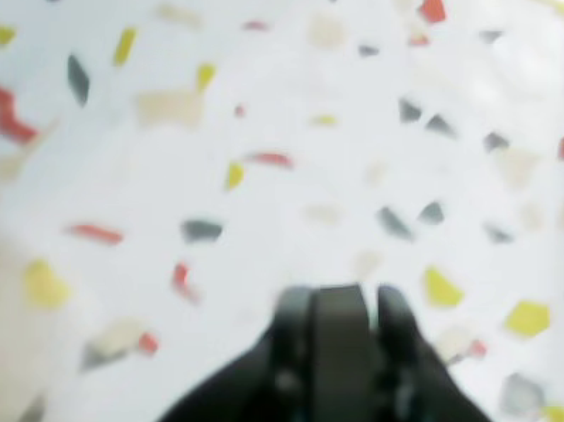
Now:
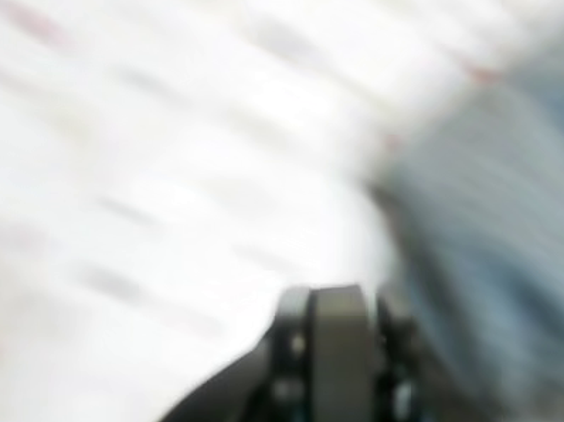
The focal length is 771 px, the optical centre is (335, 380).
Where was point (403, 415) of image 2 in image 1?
on the gripper
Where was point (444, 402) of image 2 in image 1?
on the gripper
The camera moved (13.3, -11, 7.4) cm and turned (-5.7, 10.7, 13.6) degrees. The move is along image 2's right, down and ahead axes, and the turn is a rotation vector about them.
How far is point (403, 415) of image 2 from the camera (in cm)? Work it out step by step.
Same point in image 1: it moves with the camera, so can't triangulate
Depth by eye ≈ 9.8 cm
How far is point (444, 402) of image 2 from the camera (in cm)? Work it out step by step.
Same point in image 1: it moves with the camera, so can't triangulate
Depth by eye ≈ 9.5 cm
